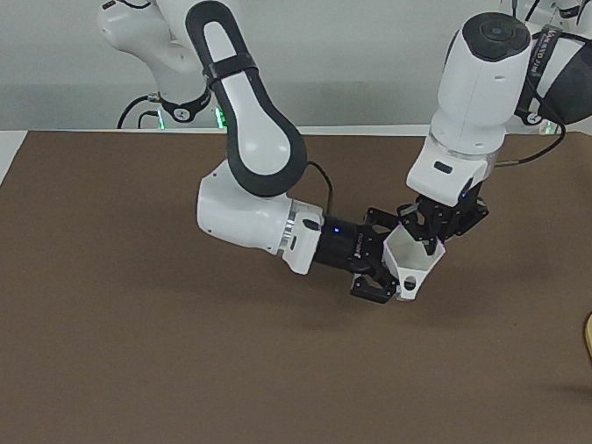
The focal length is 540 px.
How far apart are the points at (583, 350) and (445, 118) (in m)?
0.555
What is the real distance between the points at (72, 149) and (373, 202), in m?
0.682
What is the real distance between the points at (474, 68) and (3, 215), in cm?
100.0
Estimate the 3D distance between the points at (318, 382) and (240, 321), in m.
0.181
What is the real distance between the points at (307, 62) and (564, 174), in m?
0.994
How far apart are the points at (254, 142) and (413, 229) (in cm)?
24.3
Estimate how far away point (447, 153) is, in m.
0.620
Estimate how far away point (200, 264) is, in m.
1.036
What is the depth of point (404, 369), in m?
0.918
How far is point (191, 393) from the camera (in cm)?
88.4
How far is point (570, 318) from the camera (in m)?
0.972
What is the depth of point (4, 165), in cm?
116.9
